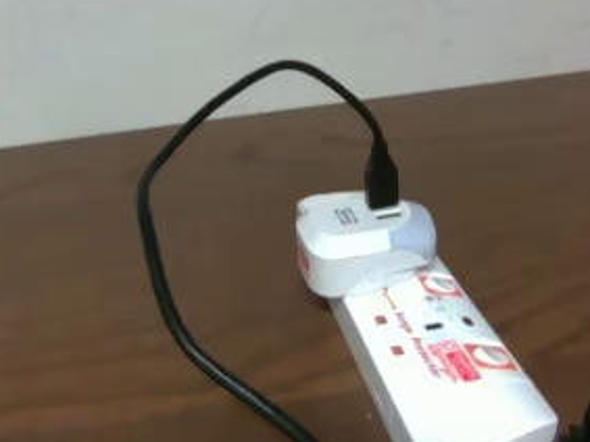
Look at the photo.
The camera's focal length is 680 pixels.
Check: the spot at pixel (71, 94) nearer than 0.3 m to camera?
No
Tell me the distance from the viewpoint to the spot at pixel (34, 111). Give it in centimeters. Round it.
58 cm
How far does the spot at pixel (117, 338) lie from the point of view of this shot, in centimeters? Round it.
36 cm
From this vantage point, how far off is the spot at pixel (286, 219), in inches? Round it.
18 in
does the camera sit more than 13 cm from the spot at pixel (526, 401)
Yes
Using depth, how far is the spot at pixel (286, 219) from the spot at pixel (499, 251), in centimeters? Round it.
13 cm
